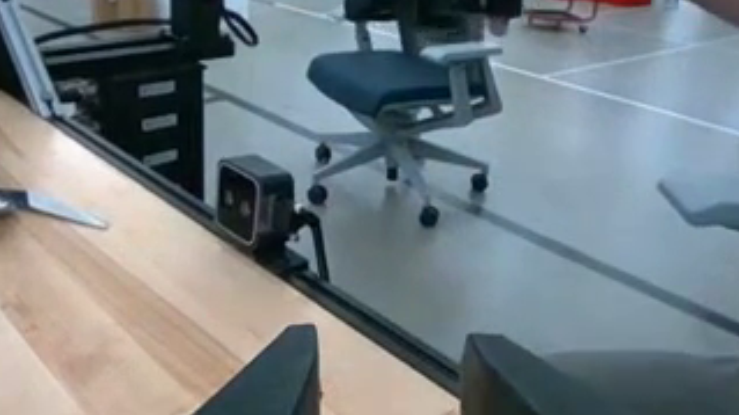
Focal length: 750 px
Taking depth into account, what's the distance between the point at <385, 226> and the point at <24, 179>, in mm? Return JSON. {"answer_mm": 1545}
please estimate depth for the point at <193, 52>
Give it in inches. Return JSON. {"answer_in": 33.4}
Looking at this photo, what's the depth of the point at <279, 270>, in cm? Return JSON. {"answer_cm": 45.4}
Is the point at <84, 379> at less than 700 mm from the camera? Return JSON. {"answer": true}
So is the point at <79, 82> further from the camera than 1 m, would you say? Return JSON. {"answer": false}
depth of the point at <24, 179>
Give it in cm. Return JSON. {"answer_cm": 54.2}
